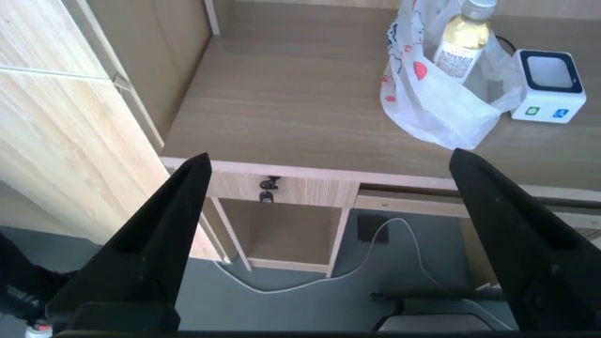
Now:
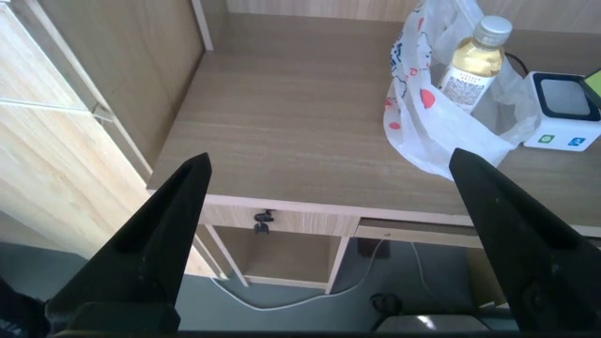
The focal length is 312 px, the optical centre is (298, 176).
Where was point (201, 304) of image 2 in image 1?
[206, 287]
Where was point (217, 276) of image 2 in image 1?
[221, 260]
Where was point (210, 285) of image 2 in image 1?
[214, 269]
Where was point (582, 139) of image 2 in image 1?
[566, 110]
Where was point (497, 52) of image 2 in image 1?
[484, 25]
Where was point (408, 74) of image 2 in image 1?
[402, 51]
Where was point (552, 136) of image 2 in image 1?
[538, 108]
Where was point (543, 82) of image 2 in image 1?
[529, 58]
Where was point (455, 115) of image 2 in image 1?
[446, 84]
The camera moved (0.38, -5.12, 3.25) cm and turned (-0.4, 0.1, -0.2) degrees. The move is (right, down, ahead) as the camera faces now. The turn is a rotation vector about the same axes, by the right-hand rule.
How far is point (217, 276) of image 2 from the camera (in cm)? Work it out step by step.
In image 1: (221, 260)
Lens distortion: small
Without the rotation = (221, 260) rotated by (0.4, -0.1, 0.2) degrees = (220, 257)
Parallax in y = 257 - 276 = -19 px
Pixels from centre = 257 - 176 = 81 px
Depth = (focal length * move down - pixels from centre * move ahead) / parallax = (312 * (-5.12) - 81 * 3.25) / (-19) = (-1597.44 - 263.25) / (-19) = -1860.69 / (-19) = 97.9 cm
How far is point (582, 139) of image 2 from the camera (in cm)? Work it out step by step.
In image 1: (566, 110)
Lens distortion: small
Without the rotation = (566, 110) rotated by (0.4, -0.1, 0.2) degrees = (566, 109)
Parallax in y = 109 - 139 = -30 px
Pixels from centre = 109 - 176 = -67 px
Depth = (focal length * move down - pixels from centre * move ahead) / parallax = (312 * (-5.12) - (-67) * 3.25) / (-30) = (-1597.44 - (-217.75)) / (-30) = -1379.69 / (-30) = 46.0 cm
